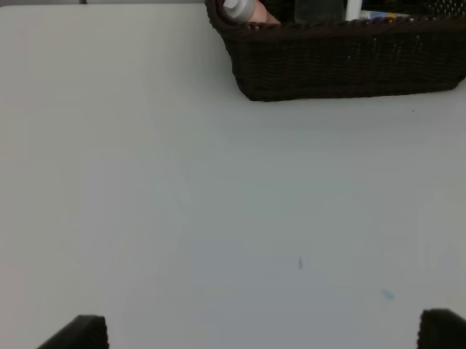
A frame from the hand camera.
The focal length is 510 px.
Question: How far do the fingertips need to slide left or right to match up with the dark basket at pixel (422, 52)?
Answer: 0.152 m to the right, more or less.

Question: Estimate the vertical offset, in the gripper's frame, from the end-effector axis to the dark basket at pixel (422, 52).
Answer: About 0.021 m up.

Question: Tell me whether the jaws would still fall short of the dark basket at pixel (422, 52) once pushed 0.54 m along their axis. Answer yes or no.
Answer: no

